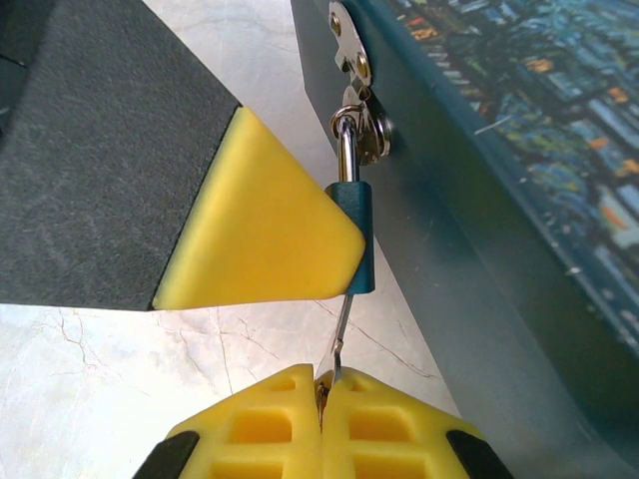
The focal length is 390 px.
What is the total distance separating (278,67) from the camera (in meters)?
0.238

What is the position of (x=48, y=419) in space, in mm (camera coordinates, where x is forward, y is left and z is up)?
(179, 123, -82)

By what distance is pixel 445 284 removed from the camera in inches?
3.70

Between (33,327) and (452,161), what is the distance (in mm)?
236

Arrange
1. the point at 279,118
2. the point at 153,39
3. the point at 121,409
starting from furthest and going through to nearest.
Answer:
1. the point at 279,118
2. the point at 121,409
3. the point at 153,39

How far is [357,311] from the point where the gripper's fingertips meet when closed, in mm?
61

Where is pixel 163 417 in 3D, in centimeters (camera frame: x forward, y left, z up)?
(15.9, 6.2, -7.2)

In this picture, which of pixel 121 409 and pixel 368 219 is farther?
pixel 121 409

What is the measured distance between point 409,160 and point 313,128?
0.126 metres

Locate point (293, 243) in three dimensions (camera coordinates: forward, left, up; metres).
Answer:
(0.071, 0.004, -0.001)

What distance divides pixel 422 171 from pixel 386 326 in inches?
3.11

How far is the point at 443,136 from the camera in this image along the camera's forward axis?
62mm

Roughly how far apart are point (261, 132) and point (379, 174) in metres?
0.060

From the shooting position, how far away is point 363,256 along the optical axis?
0.282ft

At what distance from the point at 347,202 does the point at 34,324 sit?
0.690ft

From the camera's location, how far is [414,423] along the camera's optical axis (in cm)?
6.6

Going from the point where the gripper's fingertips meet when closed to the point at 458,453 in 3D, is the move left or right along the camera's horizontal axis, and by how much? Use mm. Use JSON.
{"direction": "right", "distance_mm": 20}

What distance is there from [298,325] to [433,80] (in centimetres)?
11.5

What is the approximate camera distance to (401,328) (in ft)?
0.467

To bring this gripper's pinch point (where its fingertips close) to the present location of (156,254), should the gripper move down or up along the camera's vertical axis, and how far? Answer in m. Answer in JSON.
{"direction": "up", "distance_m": 0.033}

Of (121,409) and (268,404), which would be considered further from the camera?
(121,409)

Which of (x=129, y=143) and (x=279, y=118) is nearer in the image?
(x=129, y=143)

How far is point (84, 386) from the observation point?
18.0 centimetres

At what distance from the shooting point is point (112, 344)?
18.6 centimetres

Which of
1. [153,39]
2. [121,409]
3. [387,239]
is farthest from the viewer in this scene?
[121,409]

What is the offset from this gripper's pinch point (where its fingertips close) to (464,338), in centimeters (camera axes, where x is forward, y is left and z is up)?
(0.1, -3.5, 1.1)

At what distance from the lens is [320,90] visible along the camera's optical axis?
0.161m
